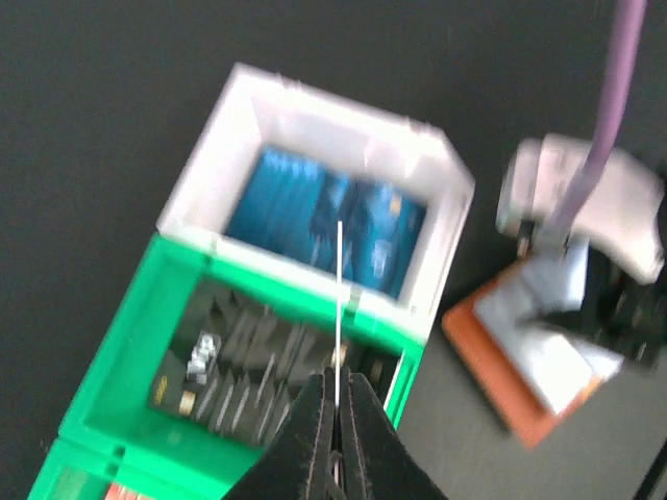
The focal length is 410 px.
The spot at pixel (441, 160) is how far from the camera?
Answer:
27.2 centimetres
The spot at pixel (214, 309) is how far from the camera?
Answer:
29.4 centimetres
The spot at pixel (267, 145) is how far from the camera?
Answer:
32.5 centimetres
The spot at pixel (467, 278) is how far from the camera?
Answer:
31.8 centimetres
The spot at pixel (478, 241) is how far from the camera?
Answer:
32.4 centimetres
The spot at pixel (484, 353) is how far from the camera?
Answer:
29.1 centimetres
